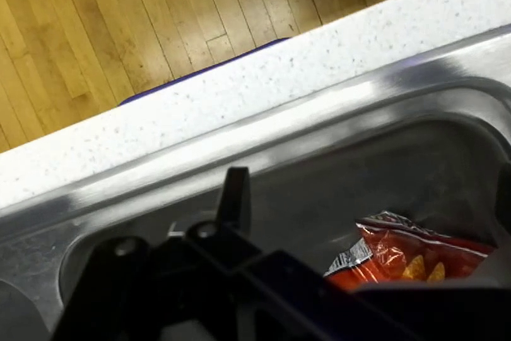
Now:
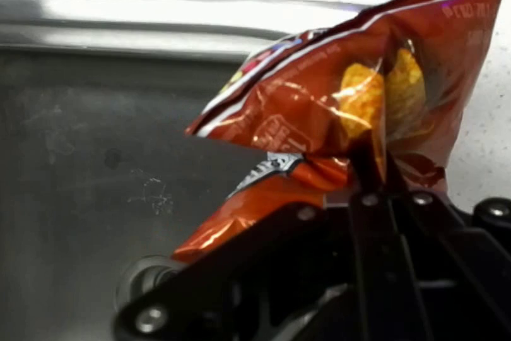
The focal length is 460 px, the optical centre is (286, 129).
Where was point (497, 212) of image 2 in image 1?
on the gripper
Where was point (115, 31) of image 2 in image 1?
[269, 151]
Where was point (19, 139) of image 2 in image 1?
hidden
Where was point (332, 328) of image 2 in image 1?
on the gripper
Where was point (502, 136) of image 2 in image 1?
out of view
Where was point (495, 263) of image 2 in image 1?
on the gripper
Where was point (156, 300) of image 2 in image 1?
on the gripper
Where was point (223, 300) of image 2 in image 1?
on the gripper
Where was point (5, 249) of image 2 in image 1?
out of view
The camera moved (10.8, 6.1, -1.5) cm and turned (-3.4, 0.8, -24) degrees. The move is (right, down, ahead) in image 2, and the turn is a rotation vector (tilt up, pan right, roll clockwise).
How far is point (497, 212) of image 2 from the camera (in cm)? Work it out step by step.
Match in image 1: it moves with the camera, so can't triangulate
Depth by eye ≈ 11.7 cm
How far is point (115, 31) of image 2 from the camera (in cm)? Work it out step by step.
Match in image 1: (269, 151)
Lens distortion: small
Without the rotation = (269, 151) rotated by (3.4, -0.8, 24) degrees = (261, 114)
Disparity in x = 261 - 115 = 146 px
Pixels from centre = 261 - 286 = -25 px
Depth = (focal length · move right - pixels from centre · move ahead) / disparity = (460 · 10.8 - (-25) · (-1.5)) / 146 = (4968 - 37.5) / 146 = 4930.5 / 146 = 33.8 cm
